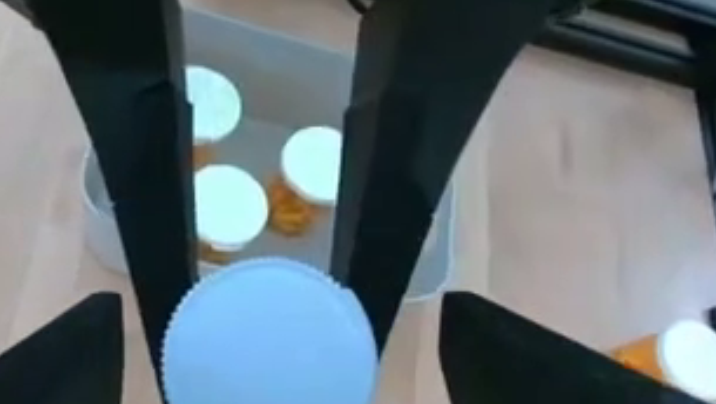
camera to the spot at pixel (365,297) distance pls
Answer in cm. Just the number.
12.0
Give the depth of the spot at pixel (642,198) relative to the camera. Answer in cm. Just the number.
59.2
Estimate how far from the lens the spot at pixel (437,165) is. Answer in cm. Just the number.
11.6
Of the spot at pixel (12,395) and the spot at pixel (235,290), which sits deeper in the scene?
spot at pixel (235,290)
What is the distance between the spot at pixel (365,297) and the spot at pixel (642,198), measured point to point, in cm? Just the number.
51.2
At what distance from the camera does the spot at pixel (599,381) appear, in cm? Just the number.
8.1
